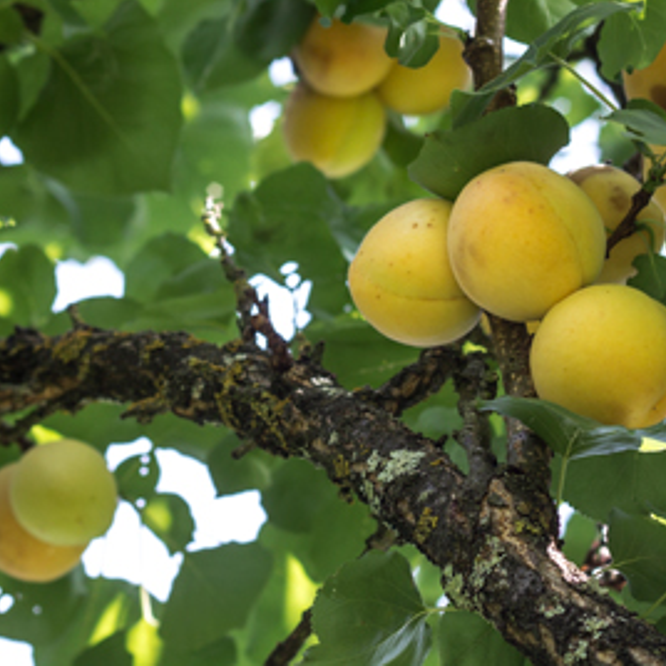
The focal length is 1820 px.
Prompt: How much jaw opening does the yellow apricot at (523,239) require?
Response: I'd say 4.3 centimetres.

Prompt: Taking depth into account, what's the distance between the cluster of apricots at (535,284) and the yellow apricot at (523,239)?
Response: About 1.4 centimetres.

